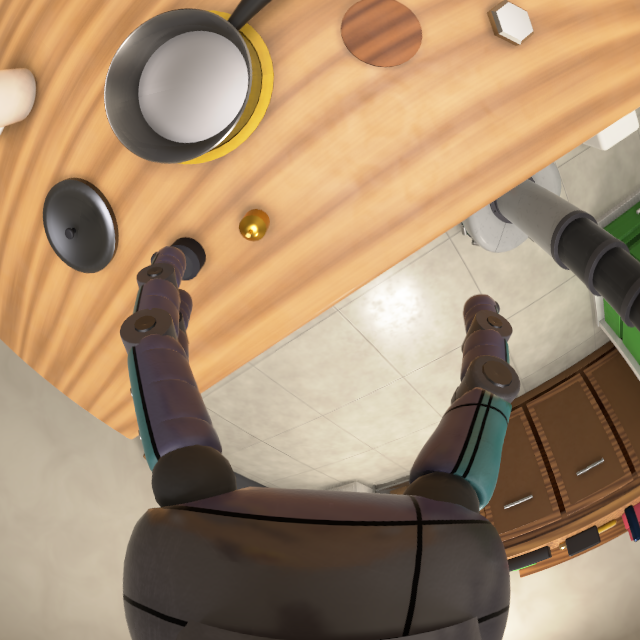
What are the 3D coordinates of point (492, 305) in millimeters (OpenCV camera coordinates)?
(54, -5, 88)

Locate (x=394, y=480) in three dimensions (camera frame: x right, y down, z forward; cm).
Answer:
(70.3, 151.6, 265.6)

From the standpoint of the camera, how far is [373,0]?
0.578 ft

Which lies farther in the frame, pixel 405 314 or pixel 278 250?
pixel 405 314

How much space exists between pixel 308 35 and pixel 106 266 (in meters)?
0.379

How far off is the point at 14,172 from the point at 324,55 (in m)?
0.449

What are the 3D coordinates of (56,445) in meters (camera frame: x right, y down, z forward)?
(-1.990, 0.948, 1.657)

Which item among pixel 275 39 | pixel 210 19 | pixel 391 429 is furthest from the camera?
pixel 391 429

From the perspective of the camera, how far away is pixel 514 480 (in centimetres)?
148.1

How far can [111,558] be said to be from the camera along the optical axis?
1.492 metres

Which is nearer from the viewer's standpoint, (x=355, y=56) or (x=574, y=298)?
(x=355, y=56)

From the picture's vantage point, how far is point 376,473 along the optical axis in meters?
2.547

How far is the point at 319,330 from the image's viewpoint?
153.5 centimetres

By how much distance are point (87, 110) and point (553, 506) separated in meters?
2.252

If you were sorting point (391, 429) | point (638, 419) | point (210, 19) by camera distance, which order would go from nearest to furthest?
point (210, 19), point (638, 419), point (391, 429)

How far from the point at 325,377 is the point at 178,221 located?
4.908ft

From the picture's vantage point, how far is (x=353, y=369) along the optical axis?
66.90 inches

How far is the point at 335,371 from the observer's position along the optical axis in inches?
67.46

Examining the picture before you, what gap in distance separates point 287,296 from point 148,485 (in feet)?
8.669

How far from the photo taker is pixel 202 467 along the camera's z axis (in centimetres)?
3.6

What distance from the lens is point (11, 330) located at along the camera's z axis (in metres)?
0.461

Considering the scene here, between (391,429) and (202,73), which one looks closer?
(202,73)

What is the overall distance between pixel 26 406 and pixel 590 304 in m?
3.871
